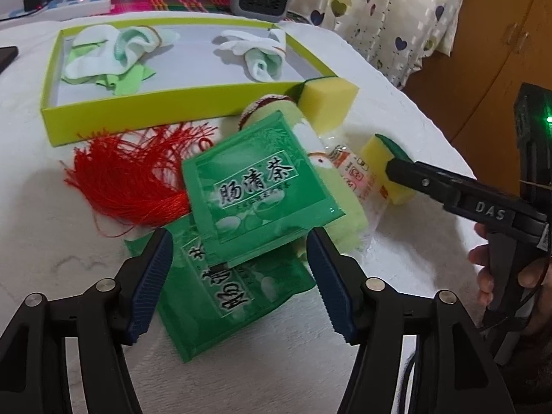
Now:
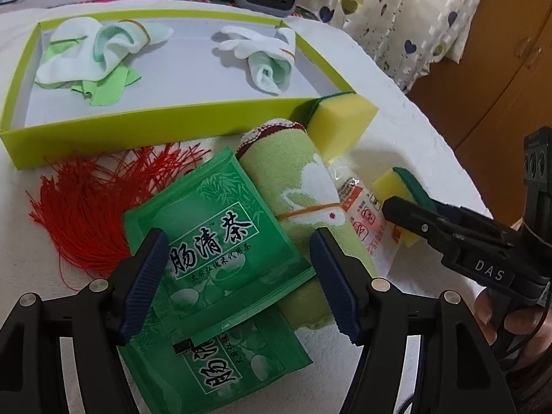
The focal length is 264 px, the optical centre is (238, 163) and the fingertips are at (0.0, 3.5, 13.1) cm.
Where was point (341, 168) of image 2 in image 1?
[330, 139]
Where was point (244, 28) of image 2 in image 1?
[240, 31]
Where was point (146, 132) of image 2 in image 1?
[164, 112]
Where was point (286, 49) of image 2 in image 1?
[277, 47]
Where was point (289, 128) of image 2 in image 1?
[281, 100]
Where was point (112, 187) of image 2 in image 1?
[136, 155]
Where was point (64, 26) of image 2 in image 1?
[85, 33]
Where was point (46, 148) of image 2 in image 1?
[80, 124]
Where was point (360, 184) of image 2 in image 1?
[347, 150]
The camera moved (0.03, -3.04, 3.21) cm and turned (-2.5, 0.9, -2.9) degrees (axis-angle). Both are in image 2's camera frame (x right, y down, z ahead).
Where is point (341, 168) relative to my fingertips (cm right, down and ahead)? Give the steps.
Same point in image 1: (330, 139)
Lens distortion: small
With the camera's turn undone = (330, 139) rotated by (2.5, -0.9, 2.9) degrees = (327, 132)
Parallax in y = 132 - 168 = -36 px
Pixels from centre = 132 - 163 = -31 px
Depth = (focal length * move down - pixels from centre * move ahead) / parallax = (264 * (-3.04) - (-31) * 3.21) / (-36) = (-802.56 - (-99.51)) / (-36) = -703.05 / (-36) = 19.5 cm
Right of the camera ~ 8.0 cm
Down from the camera ~ 0.4 cm
Offset = (right, down, depth) - fingertips = (8.0, 0.4, 19.5) - (0.0, 3.5, 13.1) = (8.0, -3.1, 6.4) cm
Is that point where the fingertips would close? no
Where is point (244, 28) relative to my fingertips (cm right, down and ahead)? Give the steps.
Same point in image 1: (240, 31)
Lens distortion: too large to triangulate
Depth ~ 25.5 cm
Right of the camera ~ 0.6 cm
Down from the camera ~ -14.4 cm
Offset = (right, down, depth) - fingertips = (0.6, -14.4, 25.5) - (0.0, 3.5, 13.1) = (0.6, -17.9, 12.4) cm
Is that point where the fingertips would close? no
